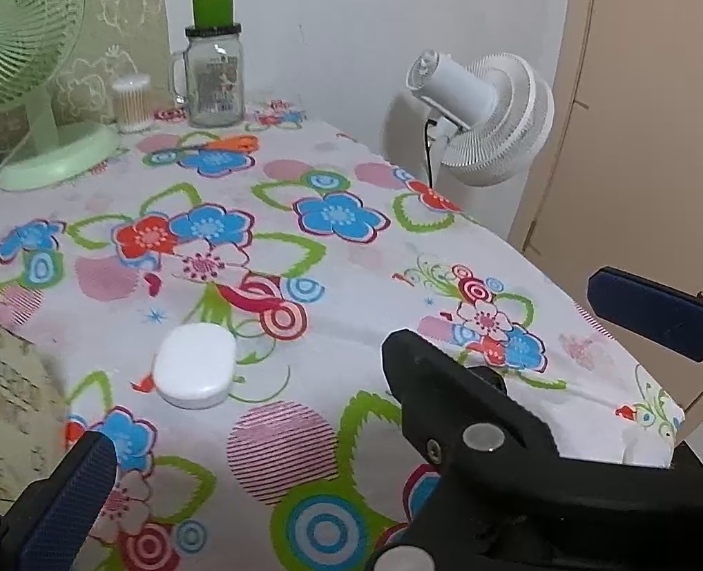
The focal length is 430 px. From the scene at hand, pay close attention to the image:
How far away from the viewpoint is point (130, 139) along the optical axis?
0.487m

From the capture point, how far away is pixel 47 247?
11.80 inches

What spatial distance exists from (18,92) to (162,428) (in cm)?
37.6

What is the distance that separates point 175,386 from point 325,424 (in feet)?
0.272

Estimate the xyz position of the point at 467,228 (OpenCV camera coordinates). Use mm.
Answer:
(110, -54, 387)

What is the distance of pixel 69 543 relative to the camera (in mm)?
66

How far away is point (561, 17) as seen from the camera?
923 mm

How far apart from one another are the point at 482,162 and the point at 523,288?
468 millimetres

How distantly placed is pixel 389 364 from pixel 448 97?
2.328 ft

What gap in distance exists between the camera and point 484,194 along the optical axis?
1227 millimetres

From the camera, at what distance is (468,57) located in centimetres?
87.2

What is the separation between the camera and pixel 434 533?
0.051m

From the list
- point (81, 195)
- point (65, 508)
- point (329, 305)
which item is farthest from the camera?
point (81, 195)

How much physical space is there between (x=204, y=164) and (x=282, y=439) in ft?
1.095

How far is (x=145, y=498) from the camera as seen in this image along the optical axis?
0.168m

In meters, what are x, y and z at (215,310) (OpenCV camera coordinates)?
(-0.089, 0.016, 0.268)

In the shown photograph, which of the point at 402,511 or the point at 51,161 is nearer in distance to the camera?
the point at 402,511

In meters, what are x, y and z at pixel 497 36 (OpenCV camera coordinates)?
(0.381, -0.609, 0.873)

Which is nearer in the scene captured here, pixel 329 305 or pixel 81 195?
pixel 329 305

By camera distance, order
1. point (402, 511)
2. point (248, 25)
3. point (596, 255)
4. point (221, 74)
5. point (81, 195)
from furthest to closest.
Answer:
point (596, 255) → point (248, 25) → point (221, 74) → point (81, 195) → point (402, 511)

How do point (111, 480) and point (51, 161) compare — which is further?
point (51, 161)

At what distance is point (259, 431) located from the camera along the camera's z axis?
0.209 m

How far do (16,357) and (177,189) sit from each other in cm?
27.9
